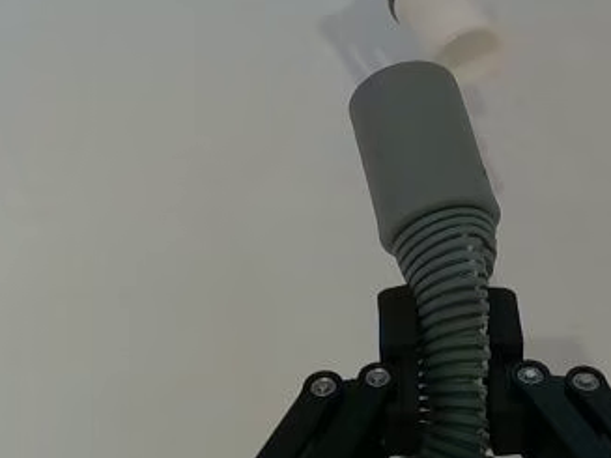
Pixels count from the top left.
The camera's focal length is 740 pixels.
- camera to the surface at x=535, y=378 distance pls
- About 14.5 centimetres
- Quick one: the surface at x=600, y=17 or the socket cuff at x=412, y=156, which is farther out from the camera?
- The surface at x=600, y=17
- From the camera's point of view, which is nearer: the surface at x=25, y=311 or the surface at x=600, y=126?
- The surface at x=25, y=311
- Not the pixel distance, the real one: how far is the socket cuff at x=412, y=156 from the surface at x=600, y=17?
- About 37.1 centimetres
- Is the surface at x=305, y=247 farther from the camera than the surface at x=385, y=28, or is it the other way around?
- The surface at x=385, y=28
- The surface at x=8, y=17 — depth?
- About 41.1 centimetres
